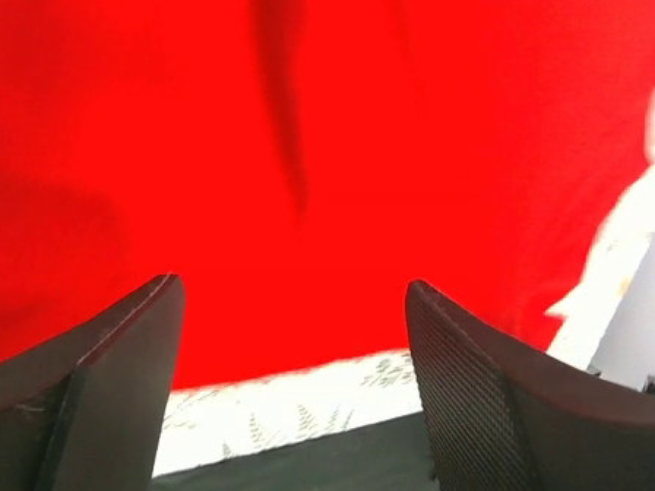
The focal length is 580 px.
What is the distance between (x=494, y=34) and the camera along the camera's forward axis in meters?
0.337

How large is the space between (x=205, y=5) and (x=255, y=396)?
20.2 centimetres

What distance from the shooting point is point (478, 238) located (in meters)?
0.415

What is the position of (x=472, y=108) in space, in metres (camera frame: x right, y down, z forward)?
(0.088, -0.083, 0.349)

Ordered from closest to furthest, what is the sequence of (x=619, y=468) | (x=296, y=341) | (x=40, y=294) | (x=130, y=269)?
(x=619, y=468) → (x=40, y=294) → (x=130, y=269) → (x=296, y=341)

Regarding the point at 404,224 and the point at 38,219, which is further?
the point at 404,224

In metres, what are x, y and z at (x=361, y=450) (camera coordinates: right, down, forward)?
(0.024, 0.148, 0.422)

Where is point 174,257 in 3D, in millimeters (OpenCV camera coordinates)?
(-63, 5, 235)

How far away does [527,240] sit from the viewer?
47.8cm

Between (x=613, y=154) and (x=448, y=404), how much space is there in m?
0.506

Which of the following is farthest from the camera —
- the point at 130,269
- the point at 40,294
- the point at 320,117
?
the point at 320,117

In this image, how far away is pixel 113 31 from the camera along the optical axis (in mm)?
179

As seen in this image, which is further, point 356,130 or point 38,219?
point 356,130

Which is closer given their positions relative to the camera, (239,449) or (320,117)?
(320,117)

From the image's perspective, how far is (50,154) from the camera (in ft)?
0.594

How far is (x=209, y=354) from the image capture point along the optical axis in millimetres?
271

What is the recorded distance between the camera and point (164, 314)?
13.4cm

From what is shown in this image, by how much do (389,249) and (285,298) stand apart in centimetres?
7.8

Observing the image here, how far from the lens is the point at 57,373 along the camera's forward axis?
82mm

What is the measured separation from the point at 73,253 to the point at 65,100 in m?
0.056

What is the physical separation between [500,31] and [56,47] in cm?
26.1

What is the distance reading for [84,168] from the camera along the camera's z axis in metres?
0.192

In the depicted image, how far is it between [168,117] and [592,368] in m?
0.748
